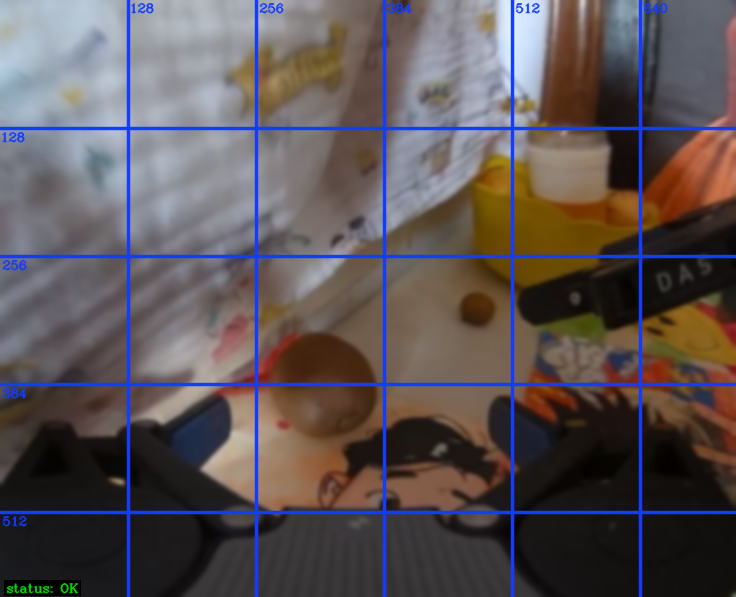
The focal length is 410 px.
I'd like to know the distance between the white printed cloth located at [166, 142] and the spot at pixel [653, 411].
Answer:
328 millimeters
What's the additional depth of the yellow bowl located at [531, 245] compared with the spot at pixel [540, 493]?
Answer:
264 millimeters
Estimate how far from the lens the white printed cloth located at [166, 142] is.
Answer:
85 millimeters
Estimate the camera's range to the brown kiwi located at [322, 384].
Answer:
202 millimeters
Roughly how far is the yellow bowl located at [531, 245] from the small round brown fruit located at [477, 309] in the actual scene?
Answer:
76 millimeters
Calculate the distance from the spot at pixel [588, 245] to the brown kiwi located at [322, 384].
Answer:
247 millimeters
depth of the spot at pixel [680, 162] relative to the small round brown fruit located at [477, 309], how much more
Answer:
209 millimeters
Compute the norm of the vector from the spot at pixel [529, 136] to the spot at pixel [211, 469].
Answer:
363 millimeters
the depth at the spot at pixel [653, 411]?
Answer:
238 millimeters
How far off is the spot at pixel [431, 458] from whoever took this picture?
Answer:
211 millimeters
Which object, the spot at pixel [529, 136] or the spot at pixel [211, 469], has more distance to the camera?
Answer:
The spot at pixel [529, 136]
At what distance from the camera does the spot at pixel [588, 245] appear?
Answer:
301 millimeters
